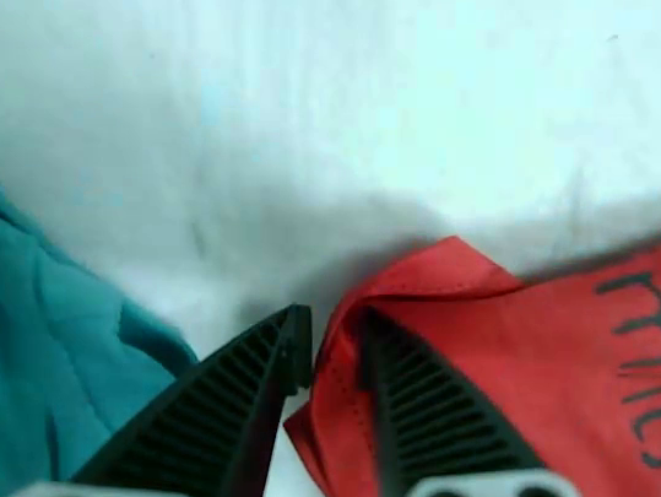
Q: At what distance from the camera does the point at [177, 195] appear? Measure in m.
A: 0.129m.
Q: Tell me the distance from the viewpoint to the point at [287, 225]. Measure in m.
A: 0.133m.
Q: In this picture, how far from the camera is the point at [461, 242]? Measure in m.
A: 0.134m.
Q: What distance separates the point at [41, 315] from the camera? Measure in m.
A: 0.129m.
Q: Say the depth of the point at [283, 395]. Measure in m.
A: 0.124m.
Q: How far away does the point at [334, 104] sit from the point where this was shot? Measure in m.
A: 0.120m.
